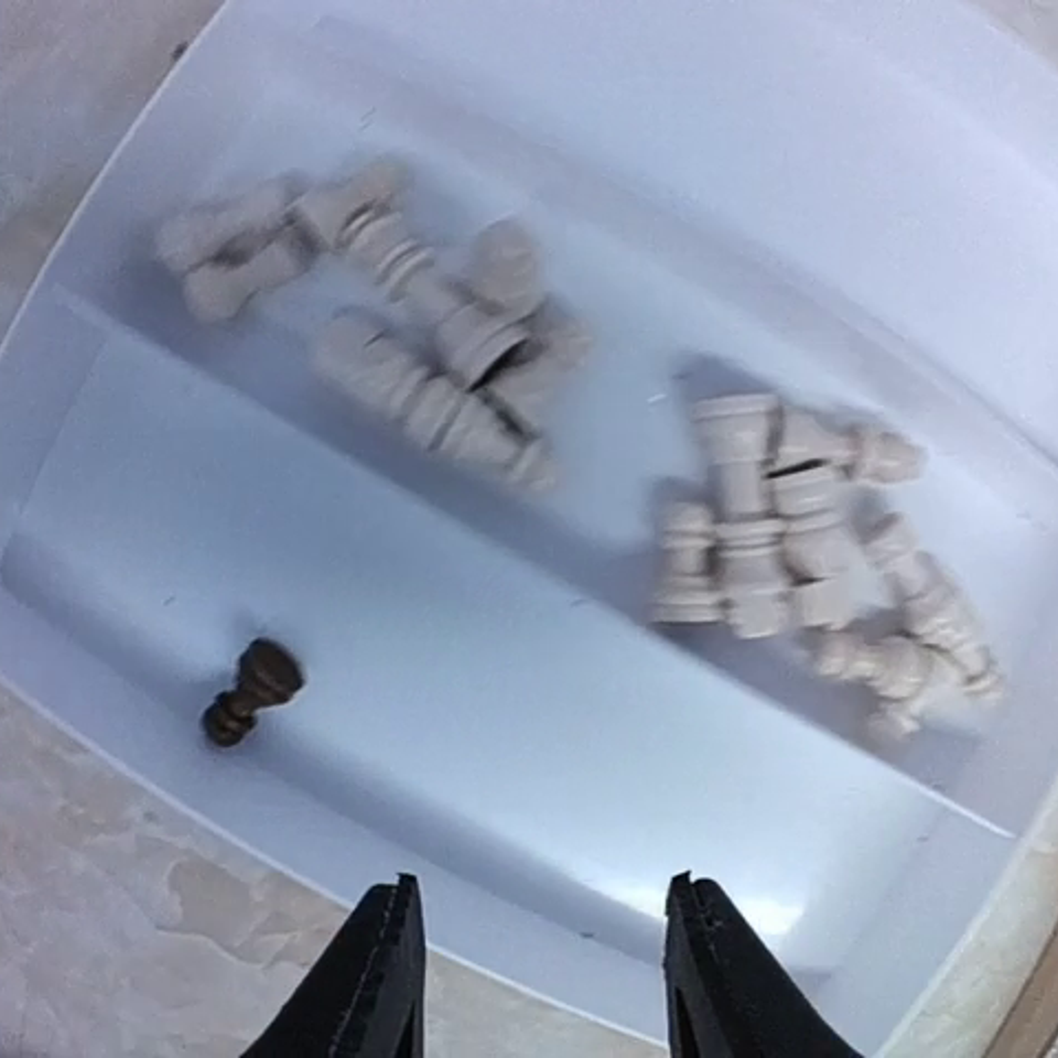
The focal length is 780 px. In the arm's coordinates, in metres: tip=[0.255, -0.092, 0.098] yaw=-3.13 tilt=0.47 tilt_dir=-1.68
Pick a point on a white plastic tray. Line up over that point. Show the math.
White plastic tray: at (847, 203)
Going straight down, the gripper lands at: (519, 746)
Gap right in the image ≈ 0.090 m
Gap up in the image ≈ 0.136 m
Image right, in the arm's axes = (cos(yaw), sin(yaw)) = (cos(-3.13), sin(-3.13)) = (-1.000, -0.012)
Image up, in the arm's axes = (-sin(yaw), cos(yaw)) = (0.012, -1.000)
Move = gap right * image right + gap up * image up = 0.090 * (-1.000, -0.012) + 0.136 * (0.012, -1.000) = (-0.088, -0.137) m
Target = tip + move = (0.255, -0.092) + (-0.088, -0.137) = (0.167, -0.229) m
Length of the move = sqrt((-0.088)^2 + (-0.137)^2) = 0.163 m
Lined up to begin with (within 0.02 m)? 0.163 >= 0.02, so no
